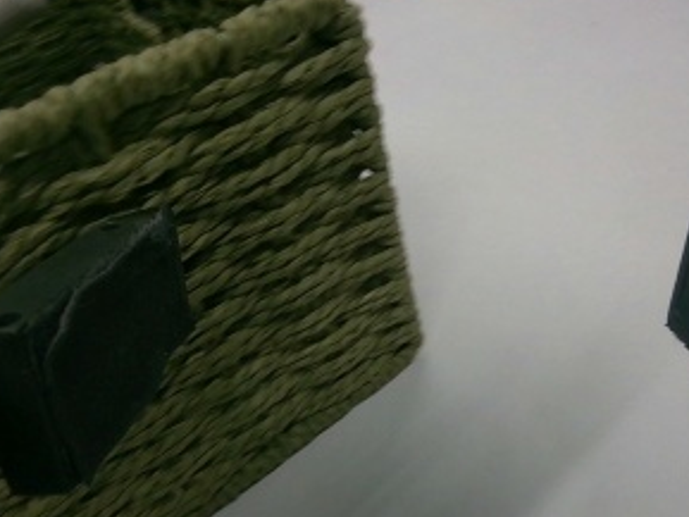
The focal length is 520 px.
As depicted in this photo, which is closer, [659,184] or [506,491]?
[506,491]

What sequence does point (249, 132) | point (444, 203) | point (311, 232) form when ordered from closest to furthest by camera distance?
1. point (249, 132)
2. point (311, 232)
3. point (444, 203)

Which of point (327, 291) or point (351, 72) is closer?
point (351, 72)

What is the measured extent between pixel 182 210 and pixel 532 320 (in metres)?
0.124

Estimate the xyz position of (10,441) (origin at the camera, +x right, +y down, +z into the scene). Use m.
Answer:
(-0.039, 0.022, 0.065)

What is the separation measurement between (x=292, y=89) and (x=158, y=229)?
0.141 feet

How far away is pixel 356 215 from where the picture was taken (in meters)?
0.133

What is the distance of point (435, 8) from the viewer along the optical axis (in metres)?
0.418

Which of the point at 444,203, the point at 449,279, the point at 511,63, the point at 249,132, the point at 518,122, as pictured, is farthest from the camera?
the point at 511,63

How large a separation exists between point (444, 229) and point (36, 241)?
157mm

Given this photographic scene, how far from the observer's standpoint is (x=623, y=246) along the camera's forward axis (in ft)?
0.626

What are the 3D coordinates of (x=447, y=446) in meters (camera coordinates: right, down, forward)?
(0.031, 0.056, 0.151)

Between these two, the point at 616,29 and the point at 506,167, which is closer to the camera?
the point at 506,167

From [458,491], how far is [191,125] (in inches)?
4.56

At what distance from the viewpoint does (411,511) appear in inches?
5.54

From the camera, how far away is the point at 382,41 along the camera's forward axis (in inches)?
15.08

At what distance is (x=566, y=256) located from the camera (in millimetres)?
194

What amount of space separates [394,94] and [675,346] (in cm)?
22.0

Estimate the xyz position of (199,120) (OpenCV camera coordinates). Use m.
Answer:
(-0.027, -0.026, 0.099)

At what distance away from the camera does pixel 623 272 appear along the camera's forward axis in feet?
0.596

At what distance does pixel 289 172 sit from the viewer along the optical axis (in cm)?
11.6

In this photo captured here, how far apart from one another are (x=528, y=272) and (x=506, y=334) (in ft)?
0.100

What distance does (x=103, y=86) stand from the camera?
0.088m
